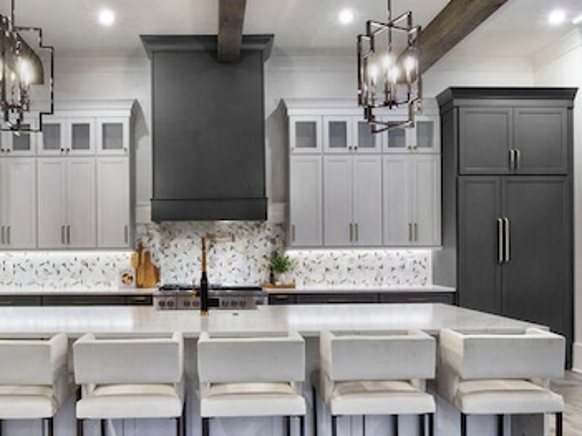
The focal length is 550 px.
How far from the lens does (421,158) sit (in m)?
5.59

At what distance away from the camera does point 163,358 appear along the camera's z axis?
7.38 feet

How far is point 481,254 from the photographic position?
5.40 metres

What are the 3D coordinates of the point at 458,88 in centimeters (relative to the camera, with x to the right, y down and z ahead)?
(151, -118, 543)

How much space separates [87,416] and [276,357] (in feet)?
2.77

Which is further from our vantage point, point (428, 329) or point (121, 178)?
point (121, 178)

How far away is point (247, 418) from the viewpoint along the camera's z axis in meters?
2.78

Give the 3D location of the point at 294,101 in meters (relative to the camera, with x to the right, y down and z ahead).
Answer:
(0.01, -1.12, 5.47)

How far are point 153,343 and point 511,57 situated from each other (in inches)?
209

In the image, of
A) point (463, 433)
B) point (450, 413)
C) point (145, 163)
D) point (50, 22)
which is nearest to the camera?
point (463, 433)

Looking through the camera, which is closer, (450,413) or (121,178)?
(450,413)

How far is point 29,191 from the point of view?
502 cm

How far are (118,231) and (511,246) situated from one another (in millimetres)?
3709

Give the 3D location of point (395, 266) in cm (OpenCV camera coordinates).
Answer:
(105, 51, 585)

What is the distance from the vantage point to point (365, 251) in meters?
5.77

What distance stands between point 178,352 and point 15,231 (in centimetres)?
349

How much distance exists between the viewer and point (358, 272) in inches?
228

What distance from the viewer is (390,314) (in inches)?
123

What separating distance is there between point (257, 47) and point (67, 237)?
2.52 m

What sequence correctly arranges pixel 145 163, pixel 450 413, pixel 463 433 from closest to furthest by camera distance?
pixel 463 433 < pixel 450 413 < pixel 145 163

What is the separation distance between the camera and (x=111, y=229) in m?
5.09

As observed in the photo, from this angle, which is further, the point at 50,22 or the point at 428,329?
the point at 50,22

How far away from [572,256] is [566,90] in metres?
1.55
